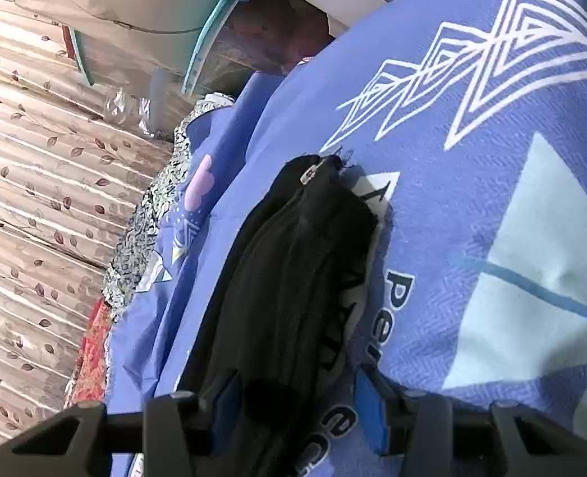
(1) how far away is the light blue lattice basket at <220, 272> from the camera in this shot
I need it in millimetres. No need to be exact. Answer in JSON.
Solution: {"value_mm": null}
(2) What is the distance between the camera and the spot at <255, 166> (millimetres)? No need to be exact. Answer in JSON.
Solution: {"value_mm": 477}
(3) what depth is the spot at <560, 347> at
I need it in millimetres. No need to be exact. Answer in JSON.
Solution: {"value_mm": 90}
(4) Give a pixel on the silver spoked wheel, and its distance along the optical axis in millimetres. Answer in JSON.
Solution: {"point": null, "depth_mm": null}
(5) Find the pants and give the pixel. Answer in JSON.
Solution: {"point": [299, 260]}
